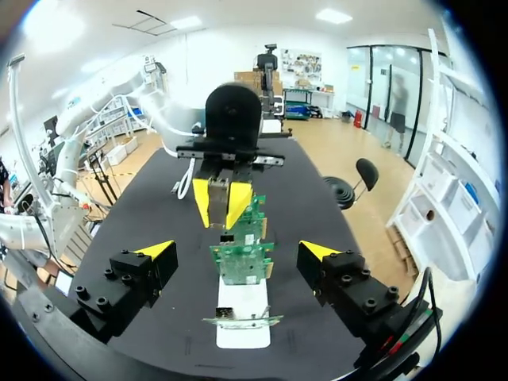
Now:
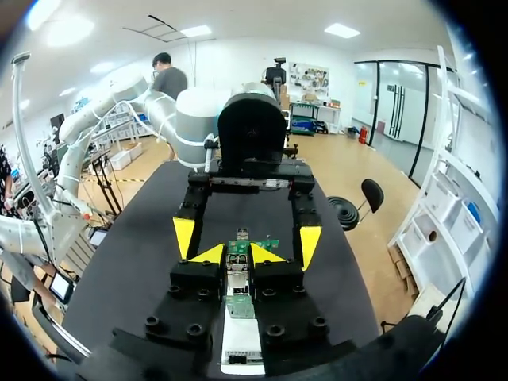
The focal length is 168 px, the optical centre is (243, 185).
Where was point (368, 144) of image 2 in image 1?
[363, 127]
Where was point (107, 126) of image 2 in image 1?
[101, 123]
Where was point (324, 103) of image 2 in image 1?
[317, 88]
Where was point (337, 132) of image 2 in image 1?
[332, 116]
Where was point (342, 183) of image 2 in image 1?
[338, 165]
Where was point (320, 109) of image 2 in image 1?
[313, 94]
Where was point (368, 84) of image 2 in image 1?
[361, 68]
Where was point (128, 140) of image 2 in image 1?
[123, 135]
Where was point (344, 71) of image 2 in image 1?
[337, 56]
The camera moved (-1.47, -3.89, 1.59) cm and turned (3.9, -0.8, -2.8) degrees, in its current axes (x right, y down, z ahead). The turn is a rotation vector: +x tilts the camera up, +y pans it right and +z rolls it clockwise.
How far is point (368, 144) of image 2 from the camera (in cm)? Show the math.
Match in image 1: (363, 127)
Lens distortion: too large to triangulate
Depth by eye ≈ 318.9 cm
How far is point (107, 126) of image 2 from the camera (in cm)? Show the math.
Match in image 1: (101, 123)
Lens distortion: too large to triangulate
Depth by eye ≈ 236.3 cm
